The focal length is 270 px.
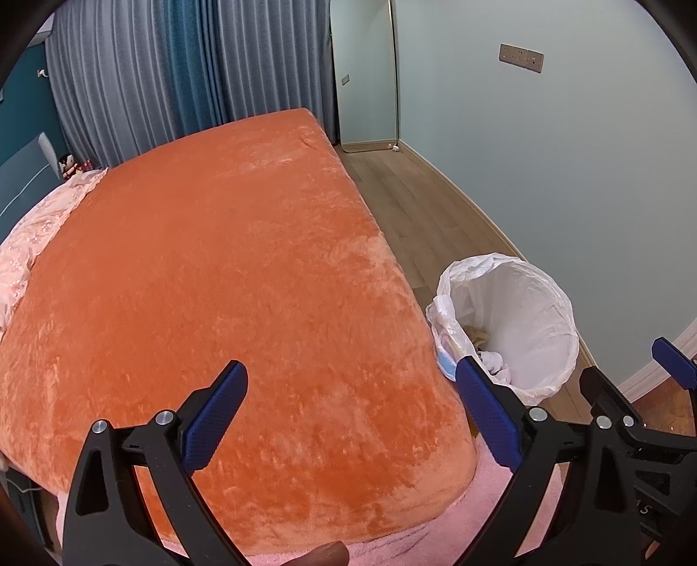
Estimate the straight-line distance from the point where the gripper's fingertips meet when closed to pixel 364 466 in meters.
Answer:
0.206

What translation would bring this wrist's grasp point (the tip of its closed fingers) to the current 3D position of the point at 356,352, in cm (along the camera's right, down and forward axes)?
(1.0, 5.7, 21.3)

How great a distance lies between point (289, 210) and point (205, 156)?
0.669 m

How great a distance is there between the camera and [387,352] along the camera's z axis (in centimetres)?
34.3

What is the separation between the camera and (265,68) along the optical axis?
1390 millimetres

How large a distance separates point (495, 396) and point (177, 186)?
98.4 cm

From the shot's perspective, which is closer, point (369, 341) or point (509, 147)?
point (369, 341)

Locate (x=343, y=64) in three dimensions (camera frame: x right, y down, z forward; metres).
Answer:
(-0.043, -1.638, 1.515)

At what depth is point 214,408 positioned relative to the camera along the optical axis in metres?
0.077

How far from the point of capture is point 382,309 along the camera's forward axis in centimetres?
39.1

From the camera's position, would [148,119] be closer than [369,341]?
No

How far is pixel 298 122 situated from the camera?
107.5cm

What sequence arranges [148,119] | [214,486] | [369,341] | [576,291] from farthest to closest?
1. [148,119]
2. [576,291]
3. [369,341]
4. [214,486]

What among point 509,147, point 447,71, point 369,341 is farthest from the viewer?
point 447,71

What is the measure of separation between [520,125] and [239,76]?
5.889 feet

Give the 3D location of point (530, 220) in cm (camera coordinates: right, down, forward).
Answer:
(79.8, -27.4, 96.6)

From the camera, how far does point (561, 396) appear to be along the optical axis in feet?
2.301

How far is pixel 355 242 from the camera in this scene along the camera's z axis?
19.51 inches

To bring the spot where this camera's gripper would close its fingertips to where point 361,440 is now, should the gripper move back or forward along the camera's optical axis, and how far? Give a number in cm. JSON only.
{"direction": "forward", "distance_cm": 13.7}

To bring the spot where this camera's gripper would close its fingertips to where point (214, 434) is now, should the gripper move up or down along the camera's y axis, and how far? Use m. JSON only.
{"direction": "down", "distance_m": 0.018}

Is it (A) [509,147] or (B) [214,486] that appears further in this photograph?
(A) [509,147]

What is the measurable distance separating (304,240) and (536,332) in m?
0.478

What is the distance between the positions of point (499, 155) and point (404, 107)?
109.3 cm

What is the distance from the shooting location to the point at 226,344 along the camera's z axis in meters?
0.358

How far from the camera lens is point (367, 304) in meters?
0.397

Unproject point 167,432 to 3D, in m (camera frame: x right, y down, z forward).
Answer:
(-0.055, 0.045, 0.058)

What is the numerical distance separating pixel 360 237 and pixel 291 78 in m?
1.766
